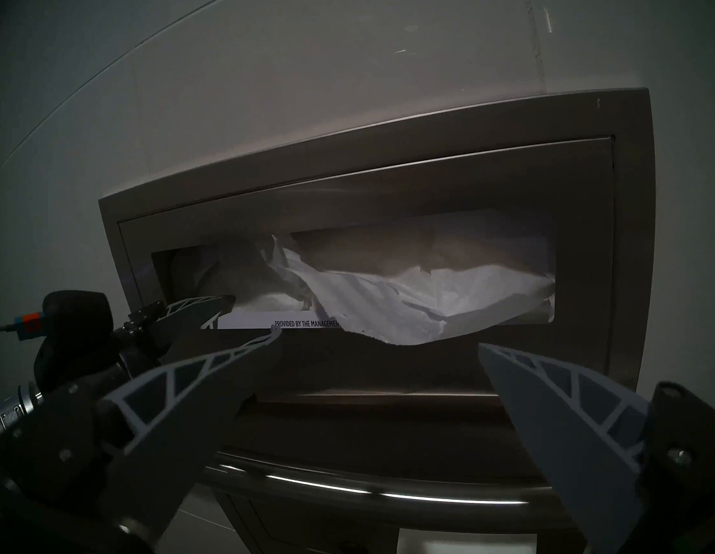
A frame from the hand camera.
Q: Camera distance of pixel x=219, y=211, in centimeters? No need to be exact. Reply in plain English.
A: The depth is 23 cm.
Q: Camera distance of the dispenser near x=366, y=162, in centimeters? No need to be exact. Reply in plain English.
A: The depth is 19 cm.
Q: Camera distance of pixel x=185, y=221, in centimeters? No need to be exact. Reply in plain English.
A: The depth is 25 cm.
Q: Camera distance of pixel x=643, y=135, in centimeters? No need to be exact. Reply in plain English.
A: The depth is 14 cm.
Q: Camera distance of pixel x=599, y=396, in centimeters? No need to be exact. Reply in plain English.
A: The depth is 7 cm.
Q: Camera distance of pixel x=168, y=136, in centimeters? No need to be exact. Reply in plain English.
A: The depth is 23 cm.
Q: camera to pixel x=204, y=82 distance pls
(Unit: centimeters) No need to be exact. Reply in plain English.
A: The camera is 21 cm from pixel x=204, y=82.
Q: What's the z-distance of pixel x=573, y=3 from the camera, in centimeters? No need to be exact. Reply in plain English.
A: Around 13 cm.
